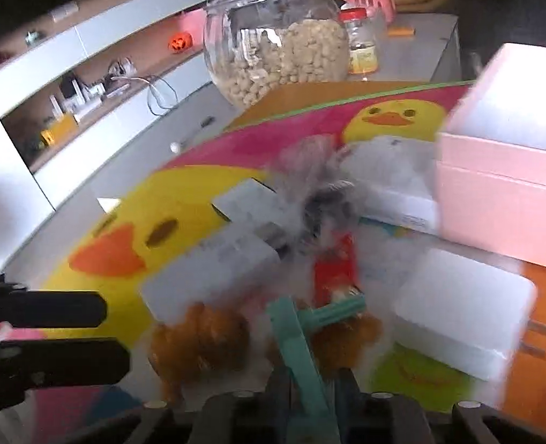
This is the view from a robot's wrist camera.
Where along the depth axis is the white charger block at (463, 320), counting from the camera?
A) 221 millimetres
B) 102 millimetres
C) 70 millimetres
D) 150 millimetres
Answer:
D) 150 millimetres
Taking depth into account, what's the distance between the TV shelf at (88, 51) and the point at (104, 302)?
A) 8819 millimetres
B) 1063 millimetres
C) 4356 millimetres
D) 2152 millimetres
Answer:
D) 2152 millimetres
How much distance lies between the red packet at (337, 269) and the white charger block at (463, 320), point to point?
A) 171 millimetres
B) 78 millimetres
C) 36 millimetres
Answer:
B) 78 millimetres
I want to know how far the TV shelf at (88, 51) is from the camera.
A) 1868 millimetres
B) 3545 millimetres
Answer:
A) 1868 millimetres
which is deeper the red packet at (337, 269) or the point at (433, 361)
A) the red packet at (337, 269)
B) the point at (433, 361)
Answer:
A) the red packet at (337, 269)
